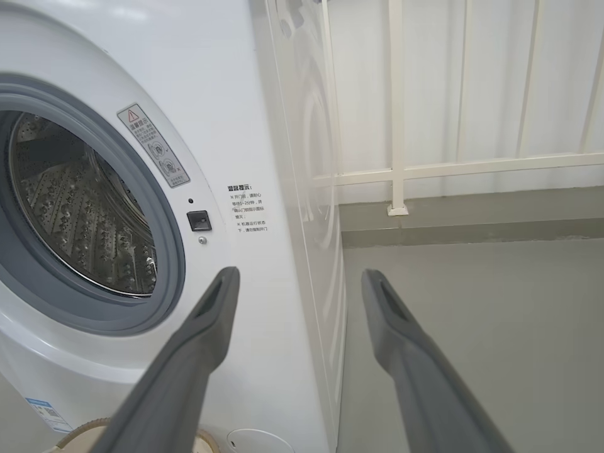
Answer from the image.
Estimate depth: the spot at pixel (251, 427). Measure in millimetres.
Somewhere near 428 millimetres.

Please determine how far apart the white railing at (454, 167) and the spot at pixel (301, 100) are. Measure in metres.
About 0.822 metres, straight-line.

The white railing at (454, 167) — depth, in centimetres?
Roughly 101.1 centimetres from the viewpoint.

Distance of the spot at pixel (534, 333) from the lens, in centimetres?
Roughly 67.0 centimetres from the viewpoint.

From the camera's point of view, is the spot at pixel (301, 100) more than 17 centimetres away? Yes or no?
yes

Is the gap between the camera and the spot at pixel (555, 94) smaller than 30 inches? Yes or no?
no

